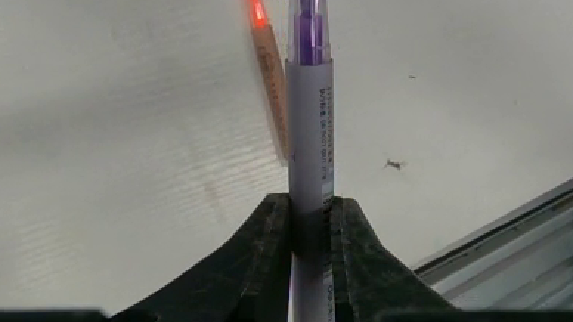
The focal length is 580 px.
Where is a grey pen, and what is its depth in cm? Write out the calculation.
Location: (307, 56)
Edges: (290, 145), (333, 145)
Size in the image = 333 - 290 = 43 px
True size ~ 1.0 cm
Depth = focal length * true size / size in the image = 580 * 1.0 / 43 = 13.5 cm
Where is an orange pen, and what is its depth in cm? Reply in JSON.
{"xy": [262, 31], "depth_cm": 31.3}
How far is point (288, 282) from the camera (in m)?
0.135
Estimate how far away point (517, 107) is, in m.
0.426
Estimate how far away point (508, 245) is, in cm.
43.3
